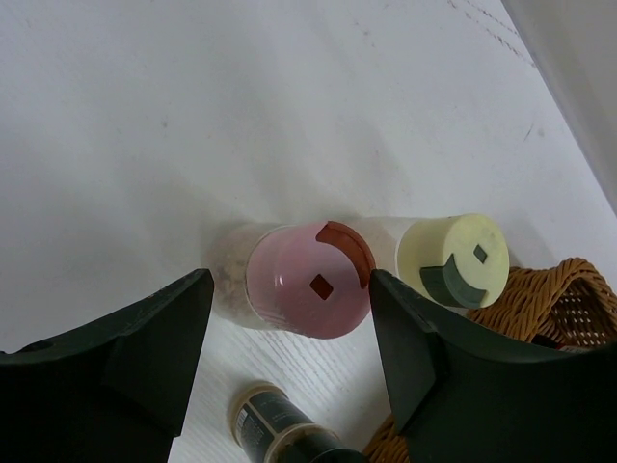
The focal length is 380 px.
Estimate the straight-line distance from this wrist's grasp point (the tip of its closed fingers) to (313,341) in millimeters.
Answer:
124

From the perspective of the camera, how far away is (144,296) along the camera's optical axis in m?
0.217

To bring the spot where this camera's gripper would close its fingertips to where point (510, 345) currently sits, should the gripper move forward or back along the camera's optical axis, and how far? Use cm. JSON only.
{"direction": "back", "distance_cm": 7.8}

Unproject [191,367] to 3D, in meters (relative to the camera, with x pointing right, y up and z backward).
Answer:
(-0.036, -0.043, -0.124)

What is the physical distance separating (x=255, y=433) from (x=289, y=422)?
0.022 m

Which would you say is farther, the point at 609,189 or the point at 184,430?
the point at 609,189

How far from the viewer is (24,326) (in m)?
0.192

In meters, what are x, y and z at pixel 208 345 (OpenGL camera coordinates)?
(-0.057, -0.067, -0.230)

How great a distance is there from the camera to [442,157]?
1.057 feet

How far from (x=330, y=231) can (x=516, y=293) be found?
22.7 centimetres

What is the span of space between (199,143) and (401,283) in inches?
6.57

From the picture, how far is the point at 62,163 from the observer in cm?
20.4

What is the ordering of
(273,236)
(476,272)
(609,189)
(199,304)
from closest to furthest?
(199,304)
(273,236)
(476,272)
(609,189)

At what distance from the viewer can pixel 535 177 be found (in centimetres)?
37.4

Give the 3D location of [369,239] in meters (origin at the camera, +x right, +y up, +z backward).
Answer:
(0.043, -0.002, -0.236)

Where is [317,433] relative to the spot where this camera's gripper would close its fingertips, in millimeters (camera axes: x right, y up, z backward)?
(12, -74, -22)

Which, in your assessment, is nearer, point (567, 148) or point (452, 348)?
point (452, 348)

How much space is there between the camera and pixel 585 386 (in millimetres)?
39

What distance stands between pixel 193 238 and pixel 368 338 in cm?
14.6

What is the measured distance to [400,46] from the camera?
1.022 feet

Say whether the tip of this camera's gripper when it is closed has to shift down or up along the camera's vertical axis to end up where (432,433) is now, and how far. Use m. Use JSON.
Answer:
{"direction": "down", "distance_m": 0.025}

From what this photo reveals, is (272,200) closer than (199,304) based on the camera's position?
No

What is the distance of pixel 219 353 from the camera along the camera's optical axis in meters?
0.232

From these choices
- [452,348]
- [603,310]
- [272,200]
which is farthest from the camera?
[603,310]

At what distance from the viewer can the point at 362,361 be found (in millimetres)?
274

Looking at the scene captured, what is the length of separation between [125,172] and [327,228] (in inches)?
5.38

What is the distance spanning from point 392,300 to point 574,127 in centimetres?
43.8
